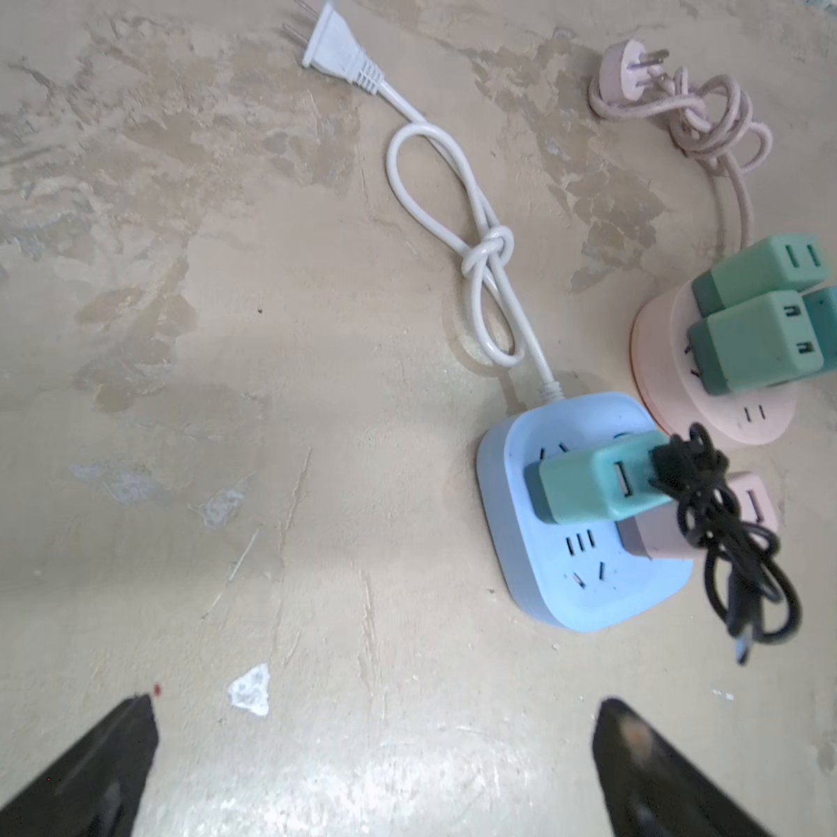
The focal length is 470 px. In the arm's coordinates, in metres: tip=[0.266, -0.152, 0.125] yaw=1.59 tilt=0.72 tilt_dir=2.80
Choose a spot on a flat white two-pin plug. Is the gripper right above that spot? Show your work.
Flat white two-pin plug: pixel (334, 47)
Going straight down, the gripper lands at: (290, 585)
Error right in the picture: about 0.017 m
Error up in the picture: about 0.263 m
Picture right, in the arm's axes = (cos(yaw), sin(yaw)) = (cos(1.59), sin(1.59)) = (-0.019, 1.000)
Picture up, in the arm's axes = (-sin(yaw), cos(yaw)) = (-1.000, -0.019)
Move = error right * picture right + error up * picture up = 0.017 * (-0.019, 1.000) + 0.263 * (-1.000, -0.019) = (-0.263, 0.012) m
New position = tip + move = (0.266, -0.152) + (-0.263, 0.012) = (0.003, -0.140) m
Distance to move = sqrt((-0.263)^2 + 0.012^2) = 0.263 m
Lined up (within 0.02 m)? 0.263 >= 0.02, so no
